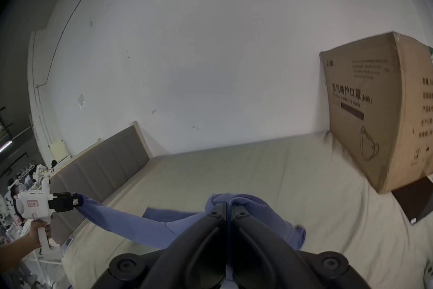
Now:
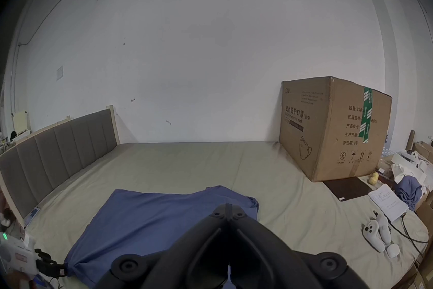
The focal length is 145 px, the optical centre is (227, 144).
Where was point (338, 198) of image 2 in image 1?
[409, 220]
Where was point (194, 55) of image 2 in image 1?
[204, 45]
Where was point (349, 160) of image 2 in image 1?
[423, 159]
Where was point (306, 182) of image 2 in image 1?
[372, 196]
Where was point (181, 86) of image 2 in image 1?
[200, 84]
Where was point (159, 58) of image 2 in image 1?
[167, 60]
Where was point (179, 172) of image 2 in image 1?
[207, 194]
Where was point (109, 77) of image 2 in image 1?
[125, 93]
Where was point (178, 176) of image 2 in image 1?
[205, 200]
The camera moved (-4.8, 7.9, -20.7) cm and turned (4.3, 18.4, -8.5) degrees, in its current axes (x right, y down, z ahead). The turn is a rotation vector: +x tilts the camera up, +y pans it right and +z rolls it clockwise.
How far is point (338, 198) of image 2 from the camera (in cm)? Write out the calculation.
In image 1: (409, 220)
Lens distortion: too large to triangulate
Depth ≈ 48.1 cm
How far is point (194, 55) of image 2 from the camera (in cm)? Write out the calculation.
In image 1: (204, 45)
Lens distortion: too large to triangulate
Depth ≈ 95.7 cm
